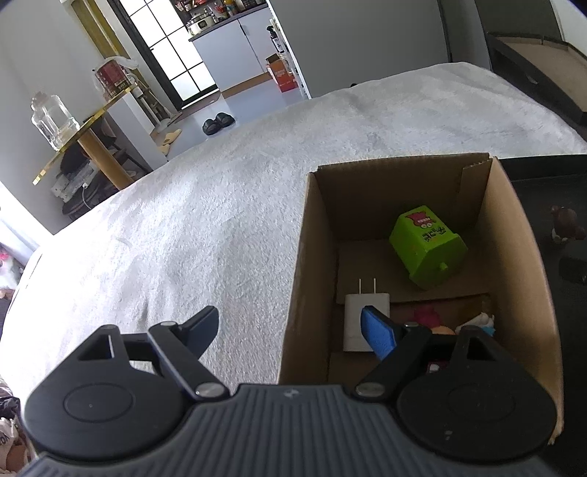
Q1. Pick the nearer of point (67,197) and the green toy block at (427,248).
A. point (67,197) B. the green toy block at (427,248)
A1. B

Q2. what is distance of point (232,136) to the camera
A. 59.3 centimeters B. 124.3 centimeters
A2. A

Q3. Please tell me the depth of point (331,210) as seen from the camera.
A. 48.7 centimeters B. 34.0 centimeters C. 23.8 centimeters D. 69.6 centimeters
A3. C

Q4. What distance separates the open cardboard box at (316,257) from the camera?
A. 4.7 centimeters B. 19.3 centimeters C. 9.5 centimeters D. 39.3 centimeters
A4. B

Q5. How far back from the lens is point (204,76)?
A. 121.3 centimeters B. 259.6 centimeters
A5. B

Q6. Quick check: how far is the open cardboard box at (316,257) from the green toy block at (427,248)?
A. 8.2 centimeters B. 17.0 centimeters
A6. A

